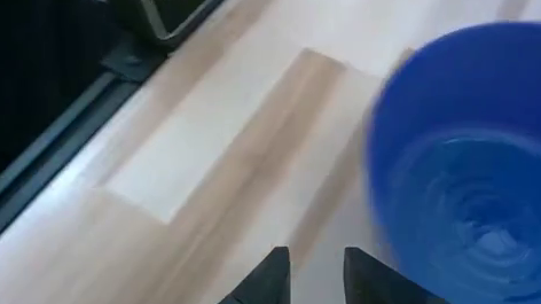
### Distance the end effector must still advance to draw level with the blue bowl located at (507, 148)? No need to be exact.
About 0.06 meters.

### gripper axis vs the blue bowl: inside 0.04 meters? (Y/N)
N

